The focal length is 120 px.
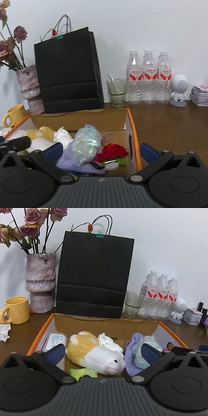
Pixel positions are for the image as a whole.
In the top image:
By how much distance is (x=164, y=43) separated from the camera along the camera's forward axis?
41.7 centimetres

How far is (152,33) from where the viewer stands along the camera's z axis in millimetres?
409

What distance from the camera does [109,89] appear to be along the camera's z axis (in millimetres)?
481

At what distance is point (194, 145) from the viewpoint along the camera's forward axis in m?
0.231

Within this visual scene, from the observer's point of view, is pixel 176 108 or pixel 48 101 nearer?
pixel 176 108

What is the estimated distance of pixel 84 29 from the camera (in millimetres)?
344

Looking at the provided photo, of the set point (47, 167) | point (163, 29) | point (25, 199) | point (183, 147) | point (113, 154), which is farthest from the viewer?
point (163, 29)

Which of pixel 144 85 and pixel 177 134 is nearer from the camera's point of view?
pixel 177 134

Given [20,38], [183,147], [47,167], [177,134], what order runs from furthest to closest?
[20,38]
[177,134]
[183,147]
[47,167]

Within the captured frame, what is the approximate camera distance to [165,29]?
387 mm

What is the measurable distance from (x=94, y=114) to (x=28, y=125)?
0.229 m

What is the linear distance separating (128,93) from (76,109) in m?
0.227

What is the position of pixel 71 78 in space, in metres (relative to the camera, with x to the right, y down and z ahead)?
(-0.121, -0.095, 0.425)

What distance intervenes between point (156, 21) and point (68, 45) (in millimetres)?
375

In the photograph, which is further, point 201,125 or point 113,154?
point 201,125

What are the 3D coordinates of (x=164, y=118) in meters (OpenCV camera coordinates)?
(0.208, 0.047, 0.371)

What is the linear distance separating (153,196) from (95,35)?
1.754ft

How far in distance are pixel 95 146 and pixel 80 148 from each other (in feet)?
0.097

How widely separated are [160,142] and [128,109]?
0.126 meters

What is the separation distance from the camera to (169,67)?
0.412 metres

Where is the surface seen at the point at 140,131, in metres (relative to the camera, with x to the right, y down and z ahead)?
(0.105, 0.078, 0.327)

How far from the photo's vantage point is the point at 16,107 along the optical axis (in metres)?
0.481

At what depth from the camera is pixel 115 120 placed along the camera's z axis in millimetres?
333
